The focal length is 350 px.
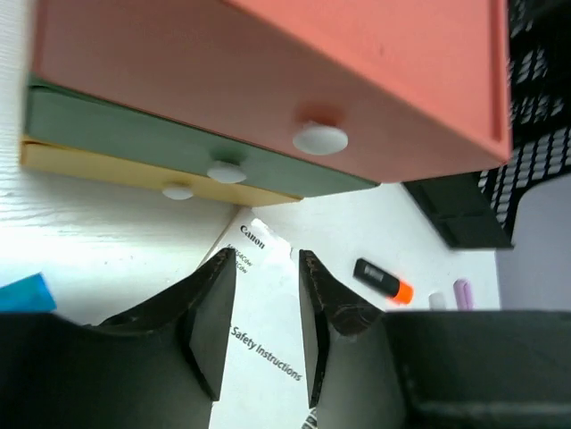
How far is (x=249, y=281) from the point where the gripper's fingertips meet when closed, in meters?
0.178

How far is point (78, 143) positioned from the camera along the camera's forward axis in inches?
6.64

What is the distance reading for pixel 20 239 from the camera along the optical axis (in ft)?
0.735

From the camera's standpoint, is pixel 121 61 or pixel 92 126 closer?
pixel 121 61

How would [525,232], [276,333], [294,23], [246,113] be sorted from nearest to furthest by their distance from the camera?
[294,23] < [246,113] < [276,333] < [525,232]

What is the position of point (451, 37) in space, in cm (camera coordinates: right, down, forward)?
(6.9, -7.2, 13.9)

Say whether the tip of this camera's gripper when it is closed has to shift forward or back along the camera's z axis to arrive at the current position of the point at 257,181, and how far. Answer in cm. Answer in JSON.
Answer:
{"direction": "forward", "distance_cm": 8.1}

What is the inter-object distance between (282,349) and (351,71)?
284mm

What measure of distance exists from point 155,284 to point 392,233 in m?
0.323

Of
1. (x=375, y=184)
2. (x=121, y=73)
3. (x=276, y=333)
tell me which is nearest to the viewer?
(x=121, y=73)

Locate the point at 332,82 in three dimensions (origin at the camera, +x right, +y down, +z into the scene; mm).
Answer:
(16, -40, 104)

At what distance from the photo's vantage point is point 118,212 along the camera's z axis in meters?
0.263

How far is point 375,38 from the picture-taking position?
10.5 cm

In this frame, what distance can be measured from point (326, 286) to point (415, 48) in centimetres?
8.7

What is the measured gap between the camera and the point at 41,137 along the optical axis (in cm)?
16.2

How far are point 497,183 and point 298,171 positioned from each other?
528 mm

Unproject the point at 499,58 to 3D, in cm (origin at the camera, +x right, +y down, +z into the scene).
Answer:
(10.6, -7.6, 16.6)

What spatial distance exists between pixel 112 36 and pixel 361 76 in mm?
67

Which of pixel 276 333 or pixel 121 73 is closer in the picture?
pixel 121 73

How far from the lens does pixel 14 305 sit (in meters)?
0.207

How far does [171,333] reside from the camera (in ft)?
0.233

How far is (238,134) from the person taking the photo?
0.488 feet

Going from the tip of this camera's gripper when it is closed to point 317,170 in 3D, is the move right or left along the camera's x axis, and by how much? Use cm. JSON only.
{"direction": "right", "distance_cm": 2.7}

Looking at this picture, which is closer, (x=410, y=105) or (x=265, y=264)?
(x=410, y=105)

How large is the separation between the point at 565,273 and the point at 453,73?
698mm

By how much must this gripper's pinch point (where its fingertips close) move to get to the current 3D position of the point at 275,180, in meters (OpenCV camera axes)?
(0.003, -0.041, 0.074)

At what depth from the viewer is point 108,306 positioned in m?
0.253
